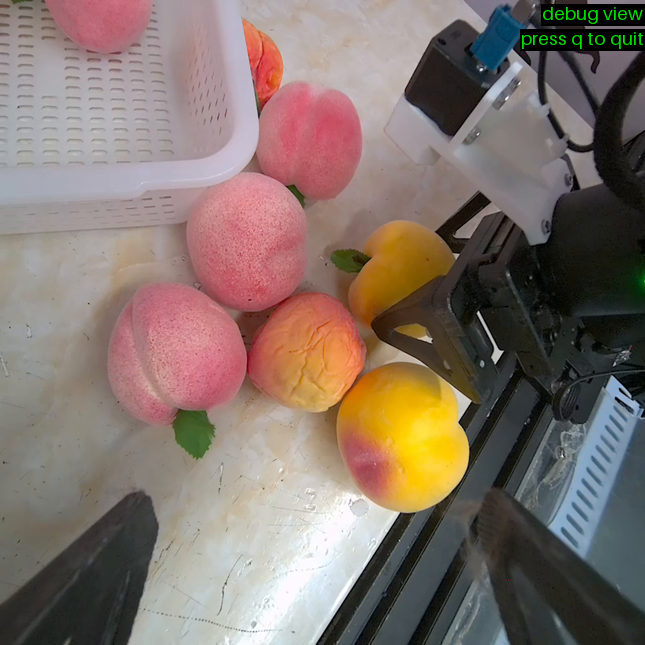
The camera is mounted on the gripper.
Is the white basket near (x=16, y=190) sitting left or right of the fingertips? left
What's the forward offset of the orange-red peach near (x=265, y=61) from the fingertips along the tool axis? 27.0 cm
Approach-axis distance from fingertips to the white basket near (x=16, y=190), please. 9.5 cm
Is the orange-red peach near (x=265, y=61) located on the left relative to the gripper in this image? yes
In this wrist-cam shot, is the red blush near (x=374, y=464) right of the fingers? yes
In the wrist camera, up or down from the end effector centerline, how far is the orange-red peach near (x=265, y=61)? up by 12.3 cm
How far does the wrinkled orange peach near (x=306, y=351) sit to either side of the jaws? left by 0.4 cm
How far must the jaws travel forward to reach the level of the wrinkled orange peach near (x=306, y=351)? 11.1 cm
